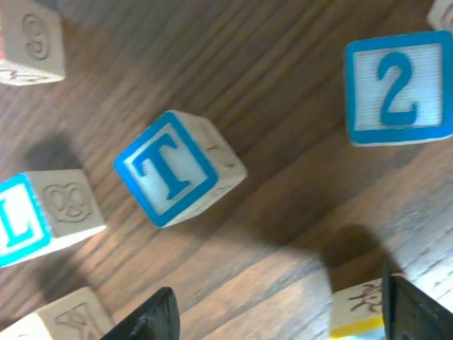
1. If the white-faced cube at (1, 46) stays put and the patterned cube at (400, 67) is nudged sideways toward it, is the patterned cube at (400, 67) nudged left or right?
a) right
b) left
b
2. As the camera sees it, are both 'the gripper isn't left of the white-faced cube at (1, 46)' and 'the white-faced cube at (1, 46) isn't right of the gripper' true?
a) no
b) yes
b
